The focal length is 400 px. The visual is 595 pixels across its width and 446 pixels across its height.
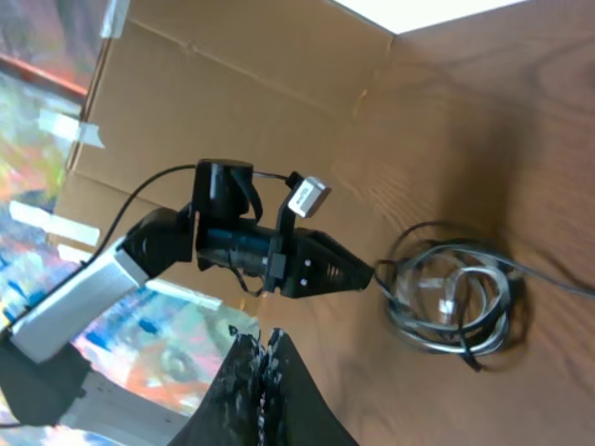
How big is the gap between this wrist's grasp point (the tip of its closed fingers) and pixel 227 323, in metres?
1.121

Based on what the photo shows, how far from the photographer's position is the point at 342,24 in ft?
3.075

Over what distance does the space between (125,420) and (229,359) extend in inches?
20.76

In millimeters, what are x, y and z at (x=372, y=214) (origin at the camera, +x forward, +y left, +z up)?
(726, -129, 14)

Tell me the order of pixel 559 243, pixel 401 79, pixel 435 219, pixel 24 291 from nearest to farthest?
1. pixel 559 243
2. pixel 435 219
3. pixel 401 79
4. pixel 24 291

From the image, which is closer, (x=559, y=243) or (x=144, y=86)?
(x=559, y=243)

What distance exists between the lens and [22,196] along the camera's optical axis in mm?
951

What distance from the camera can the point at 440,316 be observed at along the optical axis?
0.482 meters

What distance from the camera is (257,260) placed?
44.6 centimetres

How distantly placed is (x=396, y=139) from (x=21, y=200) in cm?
90.9

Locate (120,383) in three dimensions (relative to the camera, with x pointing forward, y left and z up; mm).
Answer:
(1175, 541, -491)

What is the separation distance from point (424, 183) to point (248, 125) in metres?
0.501

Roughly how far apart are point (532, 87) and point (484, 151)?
85mm

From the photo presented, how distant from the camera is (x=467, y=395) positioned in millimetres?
409

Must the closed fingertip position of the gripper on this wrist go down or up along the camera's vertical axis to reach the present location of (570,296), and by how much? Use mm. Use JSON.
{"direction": "down", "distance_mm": 27}

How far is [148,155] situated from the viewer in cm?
95.3

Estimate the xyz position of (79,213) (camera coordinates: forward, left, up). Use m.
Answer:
(0.974, 0.558, 0.024)

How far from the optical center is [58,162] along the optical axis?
0.942 m

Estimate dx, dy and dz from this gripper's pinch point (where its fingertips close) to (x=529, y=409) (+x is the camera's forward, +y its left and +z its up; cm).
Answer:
(25.6, -20.0, -11.9)

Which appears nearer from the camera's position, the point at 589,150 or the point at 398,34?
the point at 589,150

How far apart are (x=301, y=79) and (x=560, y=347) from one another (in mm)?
782

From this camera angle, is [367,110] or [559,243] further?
[367,110]

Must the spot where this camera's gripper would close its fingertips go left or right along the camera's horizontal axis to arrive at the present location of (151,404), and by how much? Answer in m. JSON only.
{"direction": "left", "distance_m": 0.194}

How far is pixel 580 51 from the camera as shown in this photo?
445 mm

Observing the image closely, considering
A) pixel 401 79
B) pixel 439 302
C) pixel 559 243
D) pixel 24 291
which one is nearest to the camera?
pixel 559 243

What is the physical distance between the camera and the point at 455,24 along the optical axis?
2.328ft

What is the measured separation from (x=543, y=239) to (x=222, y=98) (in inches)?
29.39
